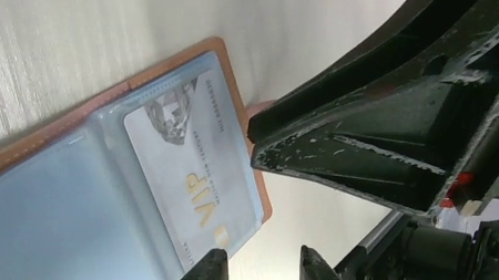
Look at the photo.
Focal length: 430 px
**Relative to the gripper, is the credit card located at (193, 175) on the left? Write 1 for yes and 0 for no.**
1

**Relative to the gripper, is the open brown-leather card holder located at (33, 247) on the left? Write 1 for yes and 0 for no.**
1

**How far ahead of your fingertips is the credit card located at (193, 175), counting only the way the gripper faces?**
Looking down the gripper's axis, the fingertips are behind the credit card located at (193, 175) by 5.3 cm.

